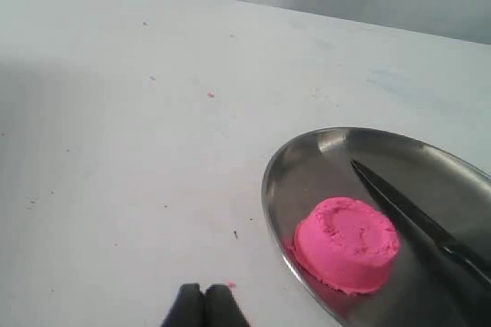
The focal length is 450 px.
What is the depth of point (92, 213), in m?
0.313
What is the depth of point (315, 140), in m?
0.424
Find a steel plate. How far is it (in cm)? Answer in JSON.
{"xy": [291, 163], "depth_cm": 39.7}
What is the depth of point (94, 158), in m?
0.356
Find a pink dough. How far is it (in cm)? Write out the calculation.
Position in the image: (345, 243)
Edge pixels: (310, 213), (388, 280)
Apparent size = √((388 - 310)² + (280 - 213)²) = 103 px
Actual size ≈ 7.0 cm
Depth = focal length × actual size / apparent size = 450 × 7.0 / 103 = 30.6 cm
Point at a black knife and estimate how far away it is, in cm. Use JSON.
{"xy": [405, 204], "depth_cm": 39.4}
